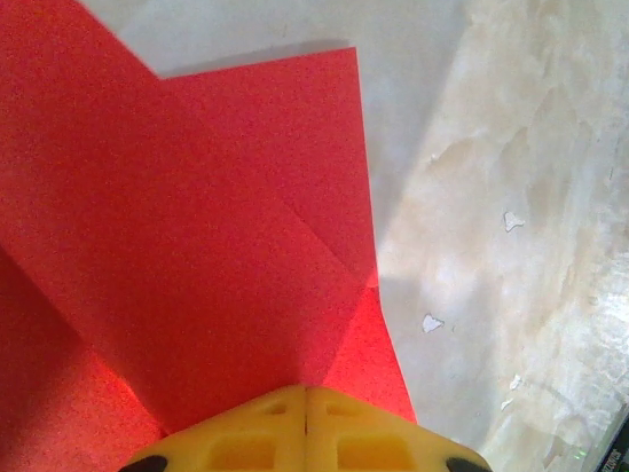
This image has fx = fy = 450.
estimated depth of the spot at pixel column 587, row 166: 8 inches
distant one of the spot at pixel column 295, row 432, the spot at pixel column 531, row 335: the spot at pixel column 531, row 335
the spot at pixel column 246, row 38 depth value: 3 inches
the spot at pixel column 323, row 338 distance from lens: 4 inches
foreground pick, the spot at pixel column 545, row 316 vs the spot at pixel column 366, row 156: the spot at pixel column 366, row 156
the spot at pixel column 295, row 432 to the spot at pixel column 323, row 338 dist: 1 inch
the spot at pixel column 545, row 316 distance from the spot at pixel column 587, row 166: 3 inches
